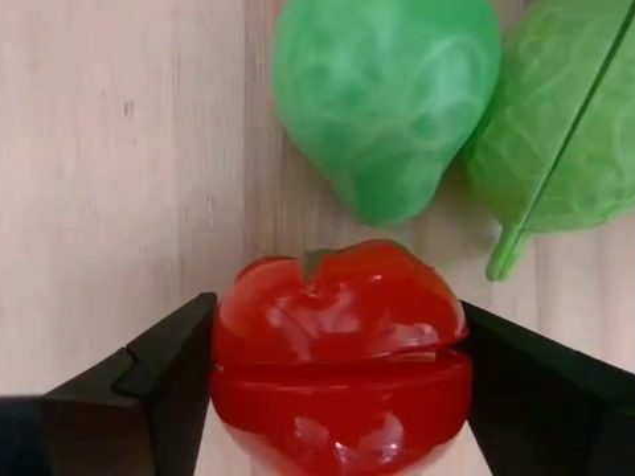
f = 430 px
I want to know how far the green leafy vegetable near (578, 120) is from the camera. Around 3.8 inches.
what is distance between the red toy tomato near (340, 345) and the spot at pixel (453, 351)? Around 0.9 inches.
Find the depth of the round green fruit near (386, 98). Around 3.3 inches.
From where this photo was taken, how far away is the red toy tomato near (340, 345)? Around 3.0 inches.
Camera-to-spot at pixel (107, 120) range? Around 4.7 inches.
